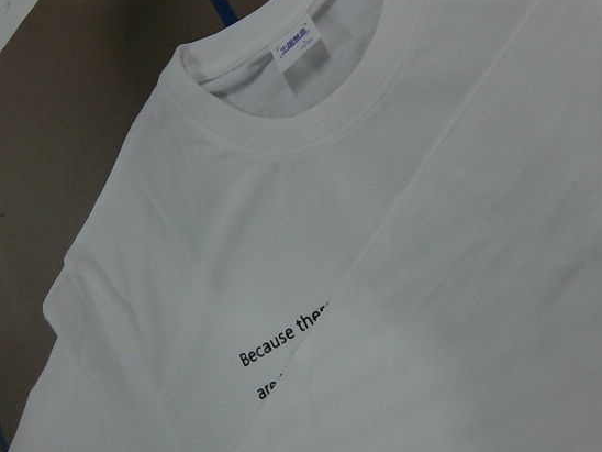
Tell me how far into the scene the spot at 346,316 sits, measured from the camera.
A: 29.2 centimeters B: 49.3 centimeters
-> A
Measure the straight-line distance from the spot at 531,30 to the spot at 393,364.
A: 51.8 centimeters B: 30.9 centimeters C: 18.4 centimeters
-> C
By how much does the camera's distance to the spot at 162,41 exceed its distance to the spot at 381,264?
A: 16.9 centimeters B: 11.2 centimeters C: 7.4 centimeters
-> C
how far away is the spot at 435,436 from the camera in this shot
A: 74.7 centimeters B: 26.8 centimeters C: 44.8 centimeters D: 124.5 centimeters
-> B
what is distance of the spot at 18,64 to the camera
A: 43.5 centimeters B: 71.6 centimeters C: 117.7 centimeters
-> A
